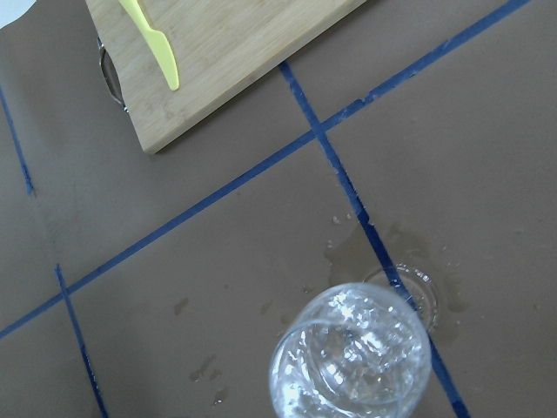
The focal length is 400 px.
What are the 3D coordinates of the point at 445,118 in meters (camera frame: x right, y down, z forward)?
(0.145, -0.078, 0.351)

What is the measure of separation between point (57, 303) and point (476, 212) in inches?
19.74

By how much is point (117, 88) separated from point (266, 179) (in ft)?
0.73

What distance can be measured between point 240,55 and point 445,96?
19.6cm

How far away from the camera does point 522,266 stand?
320 millimetres

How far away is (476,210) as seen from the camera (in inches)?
13.35

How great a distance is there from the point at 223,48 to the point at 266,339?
0.30 meters

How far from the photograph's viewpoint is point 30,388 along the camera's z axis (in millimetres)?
533

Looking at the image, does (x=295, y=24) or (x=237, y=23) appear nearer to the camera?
(x=295, y=24)

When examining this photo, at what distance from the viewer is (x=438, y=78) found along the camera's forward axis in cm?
35.4

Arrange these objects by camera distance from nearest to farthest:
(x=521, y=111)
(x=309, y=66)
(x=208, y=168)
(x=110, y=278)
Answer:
1. (x=521, y=111)
2. (x=309, y=66)
3. (x=208, y=168)
4. (x=110, y=278)

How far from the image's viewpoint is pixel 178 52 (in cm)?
42.8

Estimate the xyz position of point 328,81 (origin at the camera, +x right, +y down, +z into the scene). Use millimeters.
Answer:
(48, -123, 393)

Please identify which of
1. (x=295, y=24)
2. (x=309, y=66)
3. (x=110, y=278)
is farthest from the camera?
(x=110, y=278)

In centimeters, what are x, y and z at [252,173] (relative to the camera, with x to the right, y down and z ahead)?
(-2.8, -3.5, 41.9)

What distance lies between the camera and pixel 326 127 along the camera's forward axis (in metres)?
0.39

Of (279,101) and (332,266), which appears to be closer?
(332,266)

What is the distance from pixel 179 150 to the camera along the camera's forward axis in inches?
17.86

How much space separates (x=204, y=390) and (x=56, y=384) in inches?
8.93

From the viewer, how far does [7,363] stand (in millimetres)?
556

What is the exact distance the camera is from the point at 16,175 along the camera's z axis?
22.12 inches

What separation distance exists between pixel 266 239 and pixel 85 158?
10.52 inches

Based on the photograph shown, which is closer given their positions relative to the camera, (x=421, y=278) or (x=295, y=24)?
(x=421, y=278)
